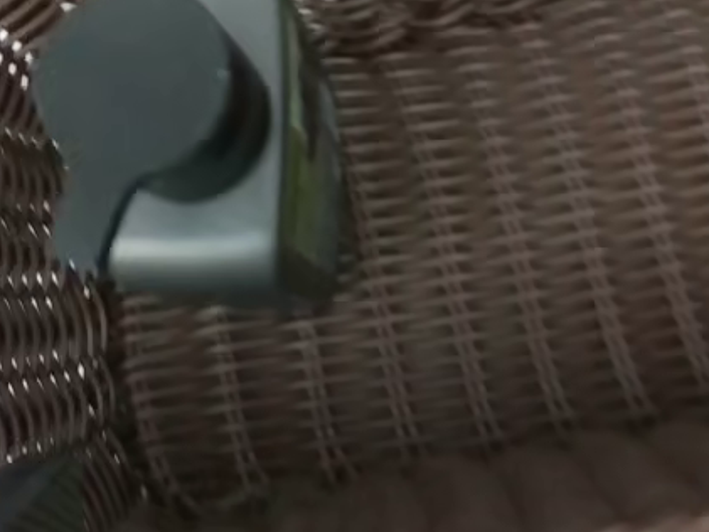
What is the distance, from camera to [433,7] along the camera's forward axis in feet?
0.978

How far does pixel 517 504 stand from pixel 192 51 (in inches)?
4.64

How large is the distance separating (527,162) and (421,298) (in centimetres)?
5.1

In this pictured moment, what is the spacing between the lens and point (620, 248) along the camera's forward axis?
0.946 feet

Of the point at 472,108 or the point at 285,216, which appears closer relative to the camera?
the point at 285,216

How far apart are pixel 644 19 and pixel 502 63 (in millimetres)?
43

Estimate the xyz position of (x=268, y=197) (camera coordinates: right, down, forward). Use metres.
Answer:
(-0.016, -0.013, 0.196)

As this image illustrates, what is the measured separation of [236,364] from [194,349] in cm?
1.3

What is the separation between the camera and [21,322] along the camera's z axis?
273mm

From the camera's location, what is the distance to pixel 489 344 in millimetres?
288

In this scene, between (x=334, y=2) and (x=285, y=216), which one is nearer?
(x=285, y=216)

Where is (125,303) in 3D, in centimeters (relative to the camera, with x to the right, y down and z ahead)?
(-6.7, 1.1, 30.3)

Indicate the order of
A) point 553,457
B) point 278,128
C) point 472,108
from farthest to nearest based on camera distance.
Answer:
point 472,108
point 553,457
point 278,128

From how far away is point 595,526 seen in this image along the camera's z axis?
0.631 feet

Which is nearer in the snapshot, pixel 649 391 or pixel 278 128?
pixel 278 128

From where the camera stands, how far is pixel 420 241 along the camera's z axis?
296 millimetres

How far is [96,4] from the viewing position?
177mm

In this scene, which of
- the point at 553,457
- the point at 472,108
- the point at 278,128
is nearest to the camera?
the point at 278,128

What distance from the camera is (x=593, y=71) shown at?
0.297m

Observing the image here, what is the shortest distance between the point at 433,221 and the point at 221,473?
0.093m

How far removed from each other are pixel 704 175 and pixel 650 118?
22 mm

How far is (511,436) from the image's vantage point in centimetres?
28.0

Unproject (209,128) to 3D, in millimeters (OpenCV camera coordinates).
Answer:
(-24, -23, 171)
